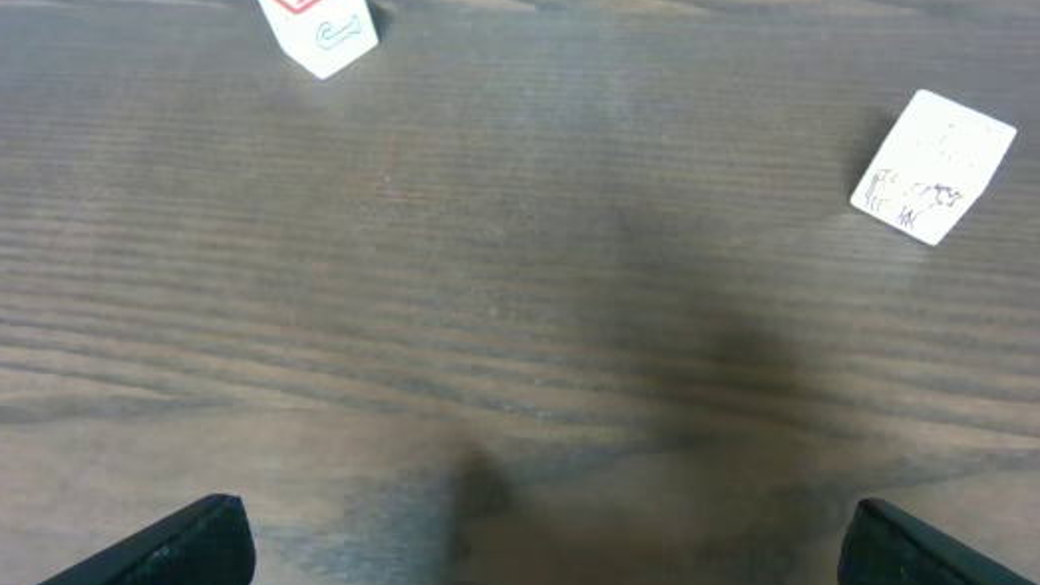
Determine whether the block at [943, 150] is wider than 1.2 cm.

yes

